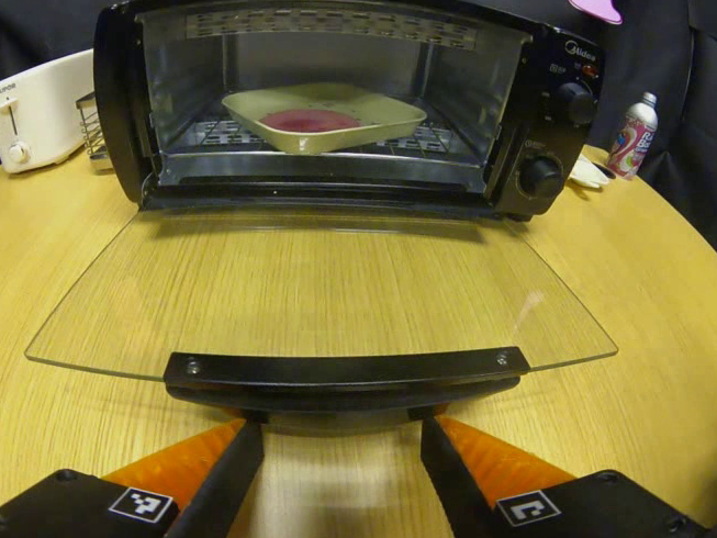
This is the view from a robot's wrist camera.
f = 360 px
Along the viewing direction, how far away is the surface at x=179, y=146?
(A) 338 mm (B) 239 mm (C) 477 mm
(B) 239 mm
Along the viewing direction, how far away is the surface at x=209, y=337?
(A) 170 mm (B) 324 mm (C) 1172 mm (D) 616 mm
(A) 170 mm
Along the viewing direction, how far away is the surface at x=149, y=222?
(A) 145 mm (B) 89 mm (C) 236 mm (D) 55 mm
(C) 236 mm
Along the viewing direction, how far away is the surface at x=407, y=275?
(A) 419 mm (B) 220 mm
(B) 220 mm
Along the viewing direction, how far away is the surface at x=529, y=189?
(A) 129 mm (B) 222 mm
(B) 222 mm
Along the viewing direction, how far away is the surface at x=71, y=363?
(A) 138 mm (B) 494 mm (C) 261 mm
(A) 138 mm
